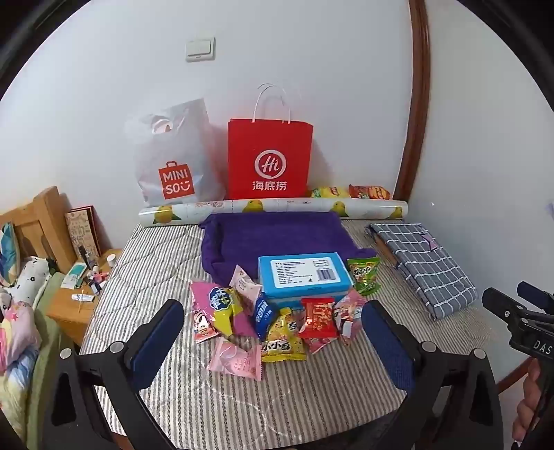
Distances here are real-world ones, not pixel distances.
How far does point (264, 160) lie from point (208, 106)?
0.833 feet

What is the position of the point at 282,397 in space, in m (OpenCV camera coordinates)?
(0.013, 0.213, 0.232)

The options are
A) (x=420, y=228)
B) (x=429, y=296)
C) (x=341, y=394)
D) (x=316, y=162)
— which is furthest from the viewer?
(x=316, y=162)

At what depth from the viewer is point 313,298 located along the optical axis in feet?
1.087

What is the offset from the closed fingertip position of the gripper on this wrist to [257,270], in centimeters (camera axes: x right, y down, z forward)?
(-3.0, 2.3, 27.2)

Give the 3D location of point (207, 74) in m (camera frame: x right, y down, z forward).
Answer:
(-0.194, -0.489, 0.462)

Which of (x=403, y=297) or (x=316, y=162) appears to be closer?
(x=403, y=297)

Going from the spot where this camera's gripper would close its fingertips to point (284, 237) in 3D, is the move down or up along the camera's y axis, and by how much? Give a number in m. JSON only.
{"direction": "up", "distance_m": 0.042}

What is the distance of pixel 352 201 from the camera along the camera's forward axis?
2.001 ft

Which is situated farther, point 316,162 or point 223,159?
point 316,162

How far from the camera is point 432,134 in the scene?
55.9 cm

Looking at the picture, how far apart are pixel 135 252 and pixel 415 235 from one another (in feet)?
2.560

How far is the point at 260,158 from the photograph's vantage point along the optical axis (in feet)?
1.748

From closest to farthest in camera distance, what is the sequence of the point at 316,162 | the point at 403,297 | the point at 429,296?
1. the point at 429,296
2. the point at 403,297
3. the point at 316,162

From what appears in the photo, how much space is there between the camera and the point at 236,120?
0.473 metres

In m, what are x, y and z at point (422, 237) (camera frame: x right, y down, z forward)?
(0.457, -0.009, 0.536)

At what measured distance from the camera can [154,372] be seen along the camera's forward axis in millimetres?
66

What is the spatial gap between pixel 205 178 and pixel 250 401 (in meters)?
0.504

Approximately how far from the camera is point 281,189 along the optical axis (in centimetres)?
59.7

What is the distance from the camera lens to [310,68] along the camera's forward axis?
494 millimetres

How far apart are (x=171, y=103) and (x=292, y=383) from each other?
29.18 inches

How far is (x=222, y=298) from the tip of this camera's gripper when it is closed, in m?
0.188

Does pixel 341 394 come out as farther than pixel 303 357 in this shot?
No

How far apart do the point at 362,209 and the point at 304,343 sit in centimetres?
46.7

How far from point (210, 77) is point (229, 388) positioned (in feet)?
2.412

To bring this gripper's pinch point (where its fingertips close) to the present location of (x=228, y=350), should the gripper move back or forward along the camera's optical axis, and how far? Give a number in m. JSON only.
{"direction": "forward", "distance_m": 0.135}

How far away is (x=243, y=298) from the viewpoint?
357mm
